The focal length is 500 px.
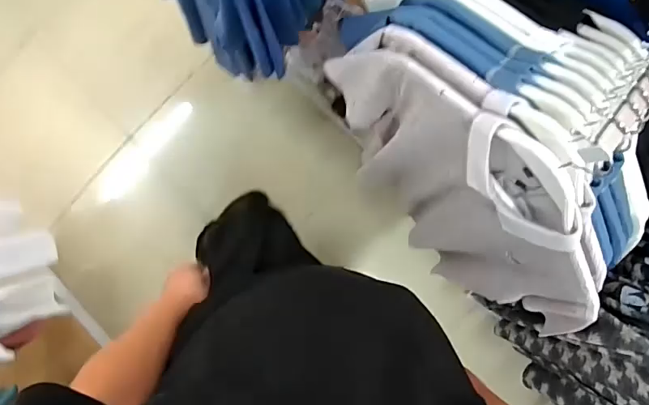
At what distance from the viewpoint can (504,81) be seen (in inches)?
19.42

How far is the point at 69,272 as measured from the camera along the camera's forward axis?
4.981 ft

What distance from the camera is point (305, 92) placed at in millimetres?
1522

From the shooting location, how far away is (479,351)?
1439 millimetres

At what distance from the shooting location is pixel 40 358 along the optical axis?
4.945ft

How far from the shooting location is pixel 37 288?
111.2 cm

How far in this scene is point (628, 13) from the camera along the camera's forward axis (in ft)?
1.516

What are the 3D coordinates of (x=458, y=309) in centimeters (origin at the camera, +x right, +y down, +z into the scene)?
(40.2, 31.1, 141.9)

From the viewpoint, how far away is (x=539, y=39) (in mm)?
499

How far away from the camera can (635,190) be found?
0.542 meters
